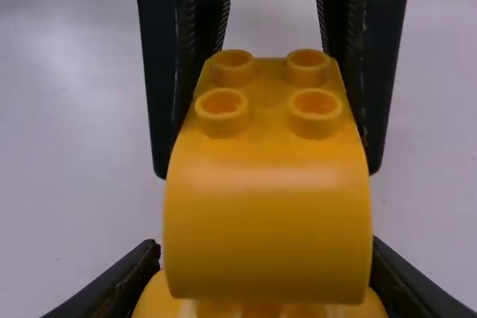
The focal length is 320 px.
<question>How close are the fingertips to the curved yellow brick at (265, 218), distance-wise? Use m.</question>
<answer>~0.051 m</answer>
